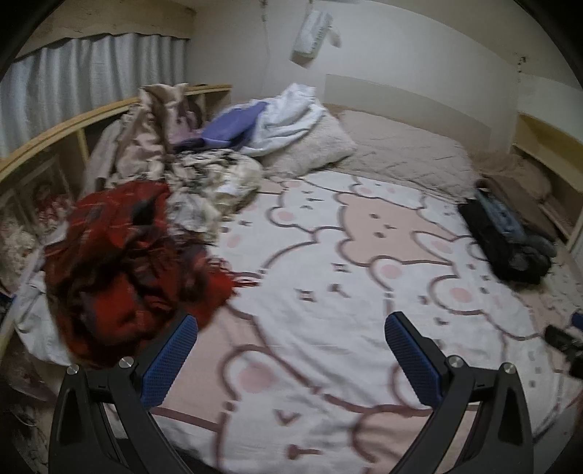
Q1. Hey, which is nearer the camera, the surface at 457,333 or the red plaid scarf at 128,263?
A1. the red plaid scarf at 128,263

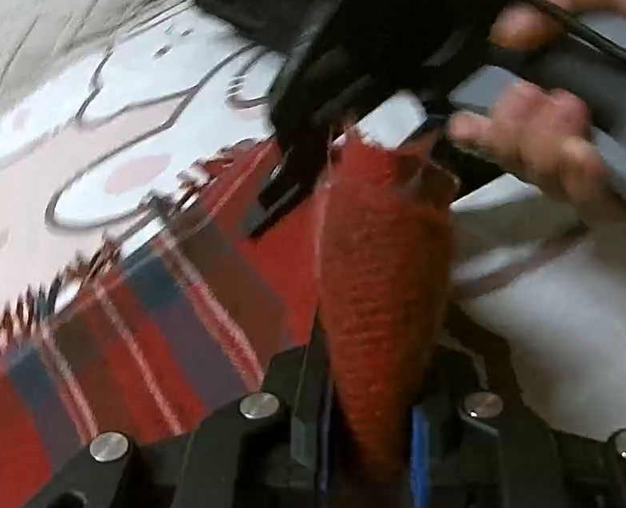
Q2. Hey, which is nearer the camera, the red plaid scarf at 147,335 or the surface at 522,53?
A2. the surface at 522,53

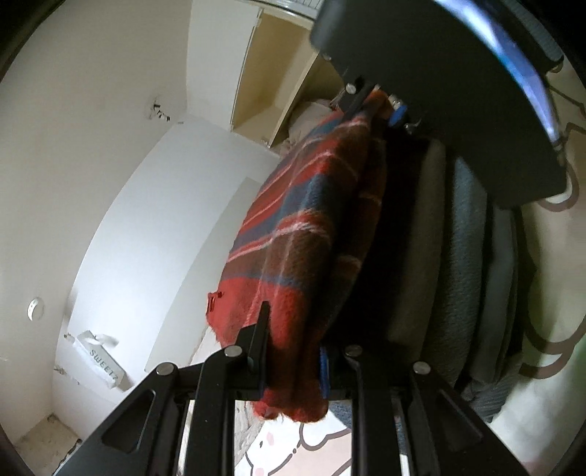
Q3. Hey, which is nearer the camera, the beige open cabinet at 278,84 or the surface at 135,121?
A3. the surface at 135,121

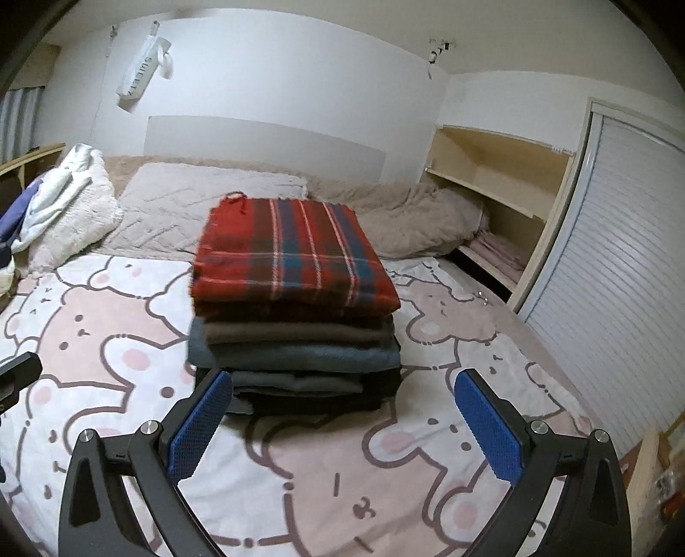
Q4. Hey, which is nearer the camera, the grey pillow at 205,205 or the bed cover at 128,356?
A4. the bed cover

